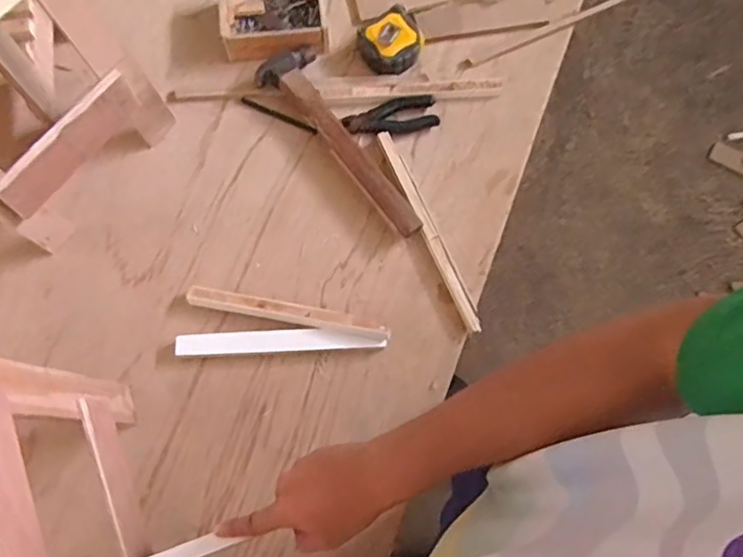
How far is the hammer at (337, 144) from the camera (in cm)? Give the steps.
Edge pixels: (282, 52), (405, 238)
Real span parallel to the image plane ≈ 28.7 cm
Span in pixels = √((405 - 282)² + (238 - 52)²) = 223 px
Focal length ≈ 590 px
Distance from the camera = focal length × real span / span in pixels = 590 × 28.7 / 223 = 75.9 cm
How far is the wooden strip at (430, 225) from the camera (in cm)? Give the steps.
Edge pixels: (381, 133), (478, 333)
Real span parallel to the image plane ≈ 28.1 cm
Span in pixels = √((478 - 381)² + (333 - 133)²) = 222 px
Distance from the camera = focal length × real span / span in pixels = 590 × 28.1 / 222 = 74.7 cm
